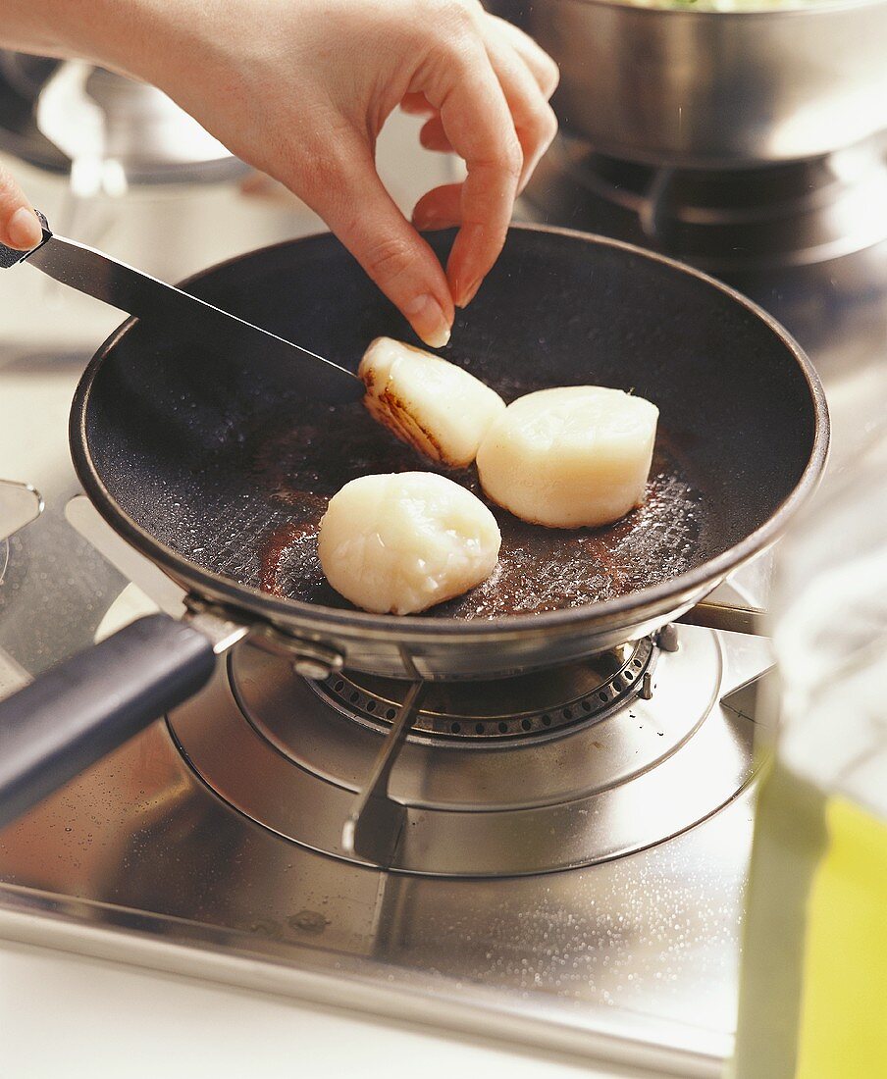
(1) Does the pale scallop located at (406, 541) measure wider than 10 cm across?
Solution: No.
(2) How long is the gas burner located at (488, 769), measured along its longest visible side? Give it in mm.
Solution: Around 162 mm long.
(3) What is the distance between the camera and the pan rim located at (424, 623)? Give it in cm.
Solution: It's roughly 41.9 cm from the lens.
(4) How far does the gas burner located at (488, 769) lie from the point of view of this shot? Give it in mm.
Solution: 475 mm or so.
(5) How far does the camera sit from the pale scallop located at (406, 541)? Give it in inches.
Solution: About 18.8 in from the camera.
